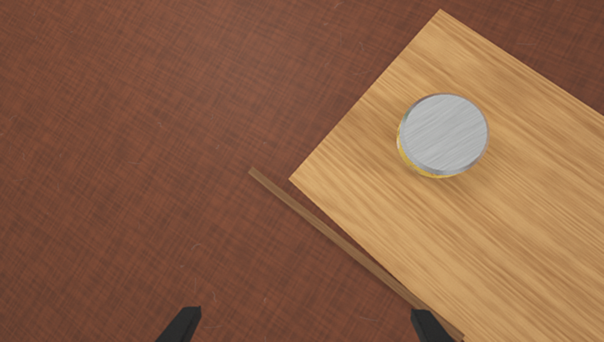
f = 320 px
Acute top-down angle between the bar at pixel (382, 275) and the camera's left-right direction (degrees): 38 degrees
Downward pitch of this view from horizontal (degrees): 77 degrees
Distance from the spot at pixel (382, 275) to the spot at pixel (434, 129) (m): 0.160m
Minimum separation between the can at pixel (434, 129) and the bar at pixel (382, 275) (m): 0.105m
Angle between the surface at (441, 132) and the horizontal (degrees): 0 degrees
